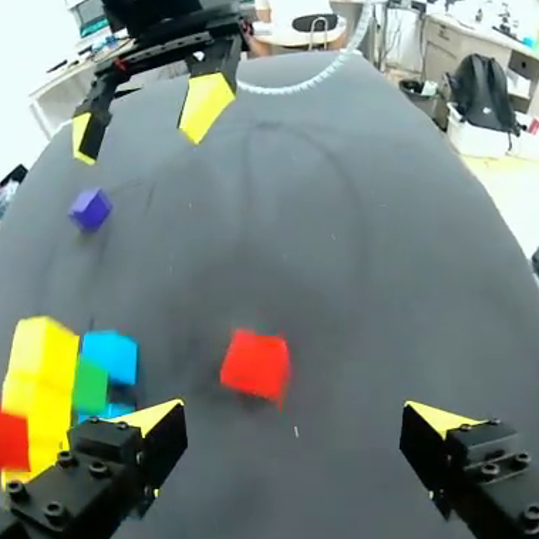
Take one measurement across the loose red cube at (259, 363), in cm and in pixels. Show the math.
Physical size ≈ 3.4 cm
Opposite edges: (248, 394), (269, 336)
Apparent size = sqrt((269 - 248)^2 + (394 - 336)^2) = 62 px
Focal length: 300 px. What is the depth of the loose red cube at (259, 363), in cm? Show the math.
Depth = focal length * physical size / apparent size = 300 * 3.4 / 62 = 16.5 cm
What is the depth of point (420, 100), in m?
1.341
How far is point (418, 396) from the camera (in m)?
0.171
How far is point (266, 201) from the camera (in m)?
0.255
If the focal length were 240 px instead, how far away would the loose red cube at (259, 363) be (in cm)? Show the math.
Depth = focal length * physical size / apparent size = 240 * 3.4 / 62 = 13.2 cm
